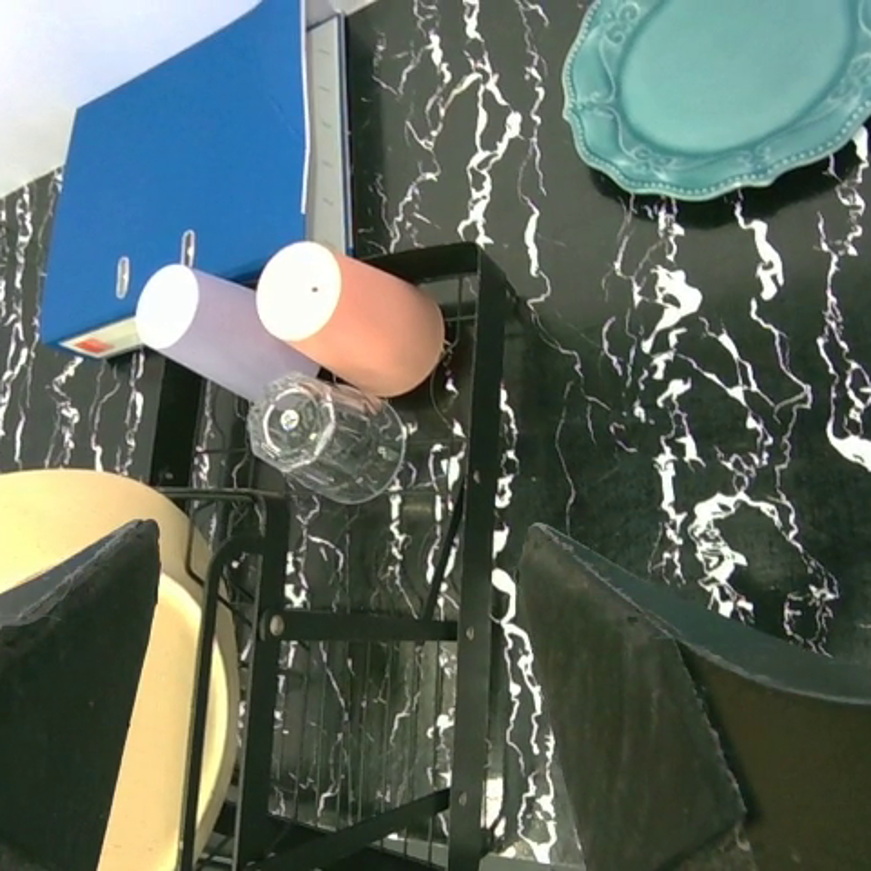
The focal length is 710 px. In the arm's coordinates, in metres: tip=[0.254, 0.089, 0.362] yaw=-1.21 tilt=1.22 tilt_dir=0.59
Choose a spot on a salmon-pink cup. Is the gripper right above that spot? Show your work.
Salmon-pink cup: pixel (354, 322)
Where the gripper would land: (648, 605)
Gap right in the image ≈ -0.125 m
Gap up in the image ≈ 0.170 m
Image right, in the arm's axes = (cos(yaw), sin(yaw)) = (cos(-1.21), sin(-1.21)) = (0.353, -0.936)
Image up, in the arm's axes = (-sin(yaw), cos(yaw)) = (0.936, 0.353)
Move = gap right · image right + gap up · image up = -0.125 · (0.353, -0.936) + 0.170 · (0.936, 0.353) = (0.115, 0.177) m
New position = tip + move = (0.254, 0.089) + (0.115, 0.177) = (0.369, 0.266) m
Length of the move = √(0.115² + 0.177²) = 0.211 m
Lined up (within 0.02 m)? 0.211 ≥ 0.02, so no
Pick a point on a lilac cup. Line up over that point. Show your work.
Lilac cup: pixel (207, 327)
Where the gripper would land: (648, 605)
Gap right in the image ≈ -0.230 m
Gap up in the image ≈ 0.187 m
Image right, in the arm's axes = (cos(yaw), sin(yaw)) = (cos(-1.21), sin(-1.21)) = (0.353, -0.936)
Image up, in the arm's axes = (-sin(yaw), cos(yaw)) = (0.936, 0.353)
Move = gap right · image right + gap up · image up = -0.230 · (0.353, -0.936) + 0.187 · (0.936, 0.353) = (0.094, 0.281) m
New position = tip + move = (0.254, 0.089) + (0.094, 0.281) = (0.348, 0.370) m
Length of the move = √(0.094² + 0.281²) = 0.296 m
Lined up already (within 0.02 m)? 0.296 ≥ 0.02, so no
